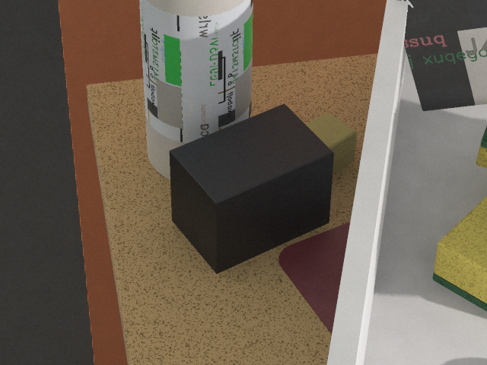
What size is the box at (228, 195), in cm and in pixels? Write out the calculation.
Physical size: about 12.3 cm
Edge pixels: (173, 221), (330, 149)
Size in pixels = sqrt((330 - 173)^2 + (221 - 149)^2) = 173 px
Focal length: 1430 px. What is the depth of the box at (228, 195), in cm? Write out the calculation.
Depth = focal length * physical size / size in pixels = 1430 * 12.3 / 173 = 101.7 cm
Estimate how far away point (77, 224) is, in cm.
188.6
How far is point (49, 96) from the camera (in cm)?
207.5
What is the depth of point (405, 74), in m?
1.11
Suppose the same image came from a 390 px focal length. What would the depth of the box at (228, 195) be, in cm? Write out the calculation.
Depth = focal length * physical size / size in pixels = 390 * 12.3 / 173 = 27.7 cm
